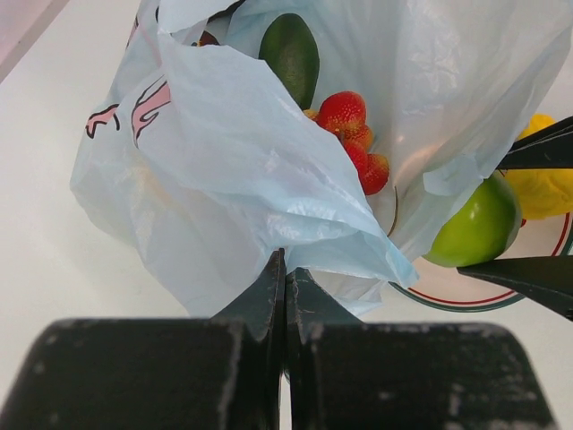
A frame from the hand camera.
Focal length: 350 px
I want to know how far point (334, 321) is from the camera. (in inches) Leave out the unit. 3.1
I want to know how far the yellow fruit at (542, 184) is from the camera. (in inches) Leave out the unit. 10.7
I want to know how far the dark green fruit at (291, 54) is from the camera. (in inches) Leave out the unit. 12.4
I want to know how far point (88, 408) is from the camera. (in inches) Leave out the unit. 1.2
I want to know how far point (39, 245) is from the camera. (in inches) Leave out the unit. 15.5
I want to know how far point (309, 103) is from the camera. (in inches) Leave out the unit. 13.4
